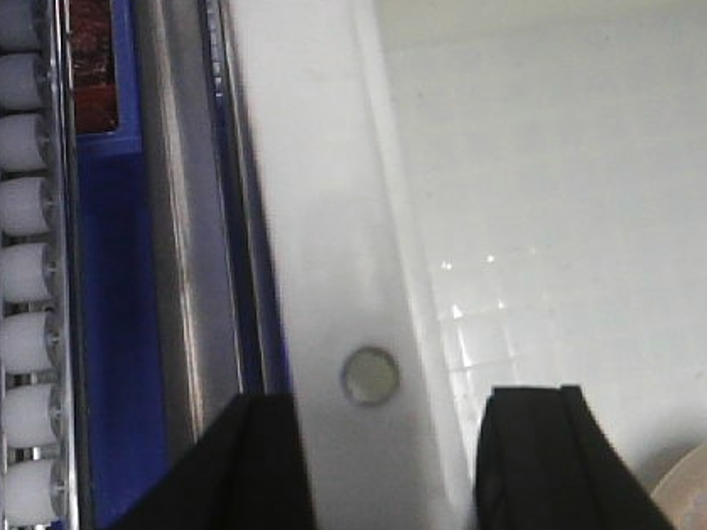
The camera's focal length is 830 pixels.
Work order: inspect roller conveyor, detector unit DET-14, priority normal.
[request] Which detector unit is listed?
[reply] DET-14
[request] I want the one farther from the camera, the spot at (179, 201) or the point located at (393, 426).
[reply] the spot at (179, 201)
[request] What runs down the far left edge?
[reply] It is a row of white rollers in a metal frame.
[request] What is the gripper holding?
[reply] Nothing clearly held; a white rim lies between its fingers
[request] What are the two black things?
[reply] They are the fingers of the gripper.
